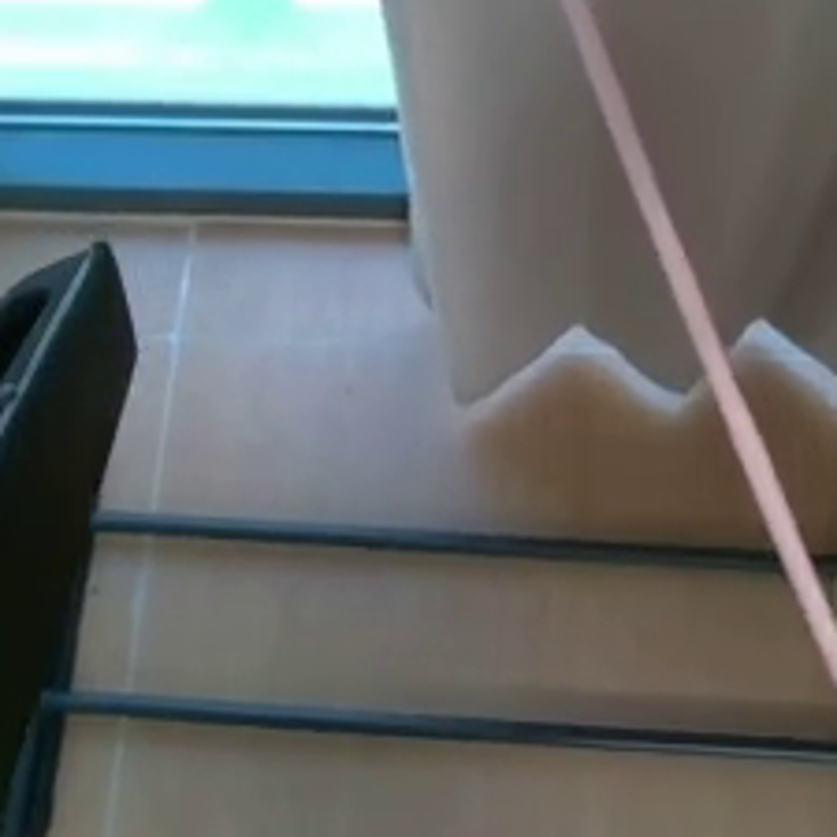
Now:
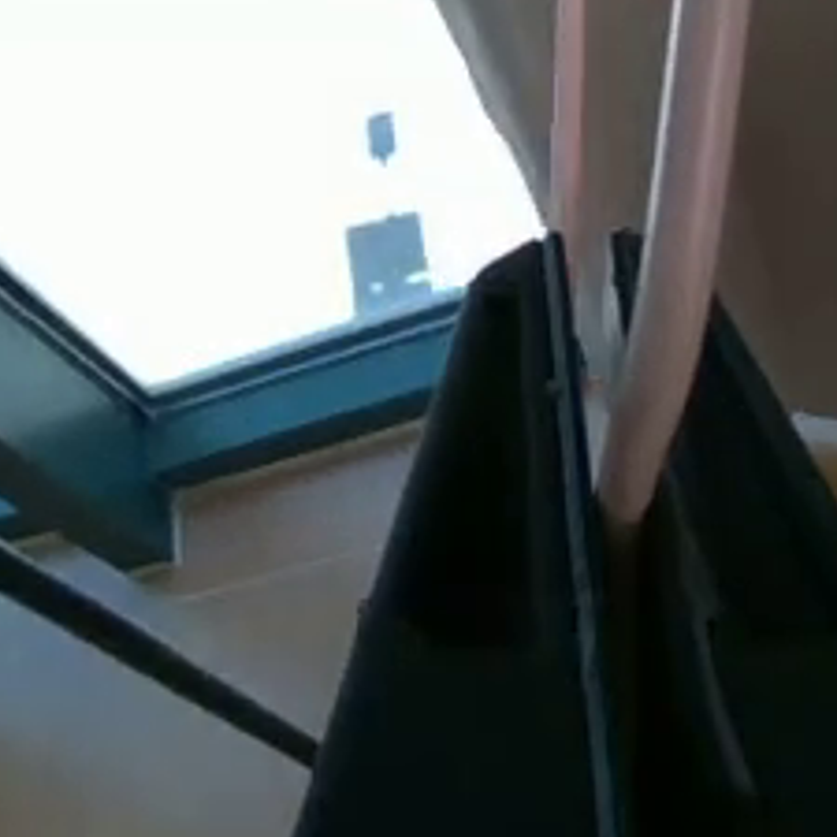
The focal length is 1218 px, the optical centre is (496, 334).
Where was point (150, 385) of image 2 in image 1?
out of view
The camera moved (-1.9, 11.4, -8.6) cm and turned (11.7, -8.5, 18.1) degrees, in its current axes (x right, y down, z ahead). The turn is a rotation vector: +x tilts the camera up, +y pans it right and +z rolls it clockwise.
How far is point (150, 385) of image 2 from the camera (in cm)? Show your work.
Same point in image 1: out of view, so can't triangulate
Estimated depth ~ 146.2 cm
